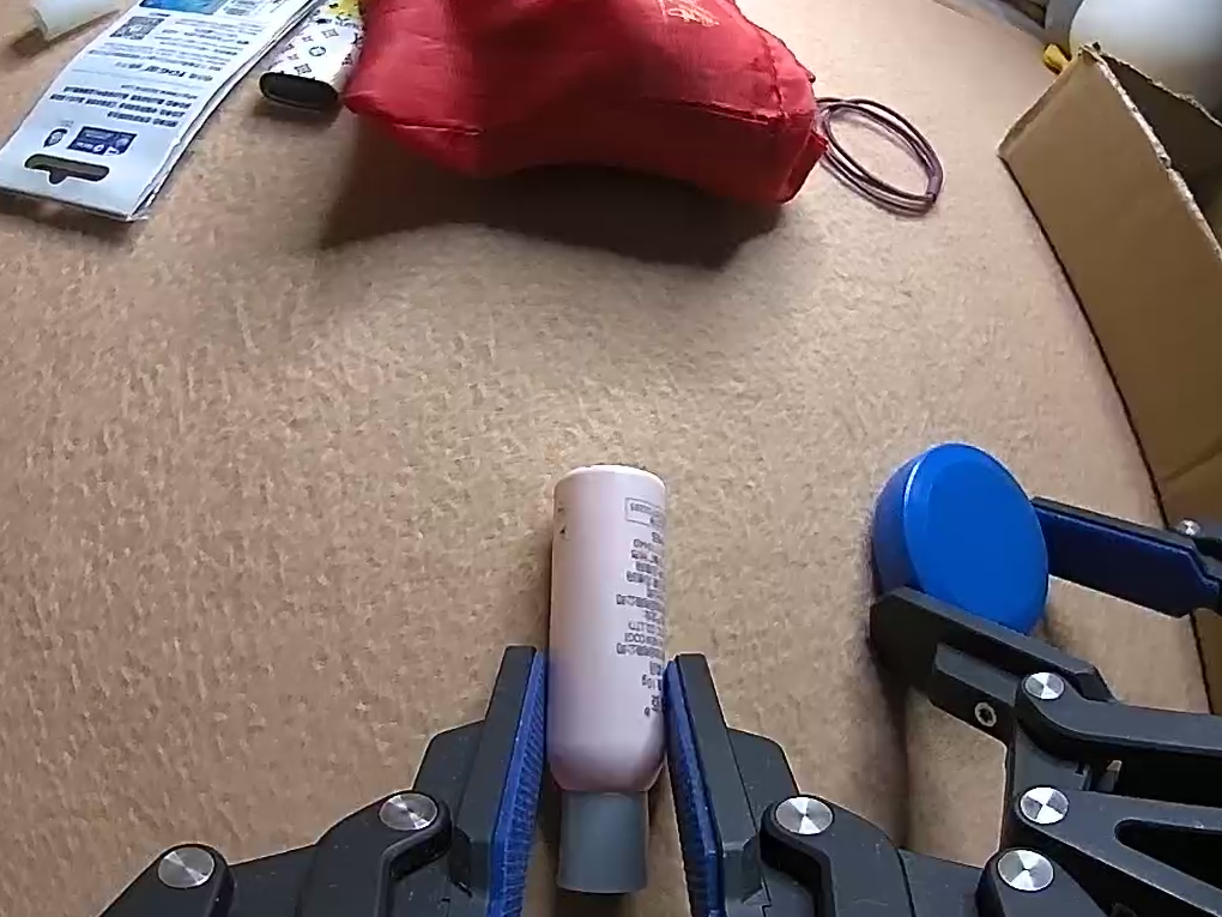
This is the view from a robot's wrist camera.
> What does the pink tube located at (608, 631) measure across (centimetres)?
About 1.9 cm.
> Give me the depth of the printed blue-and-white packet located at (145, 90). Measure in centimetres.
About 14.3 cm.
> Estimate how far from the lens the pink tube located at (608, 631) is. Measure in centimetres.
About 11.6 cm.
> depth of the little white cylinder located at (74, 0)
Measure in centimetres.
About 14.7 cm.
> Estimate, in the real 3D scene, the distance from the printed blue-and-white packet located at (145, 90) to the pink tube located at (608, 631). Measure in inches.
About 6.8 in.
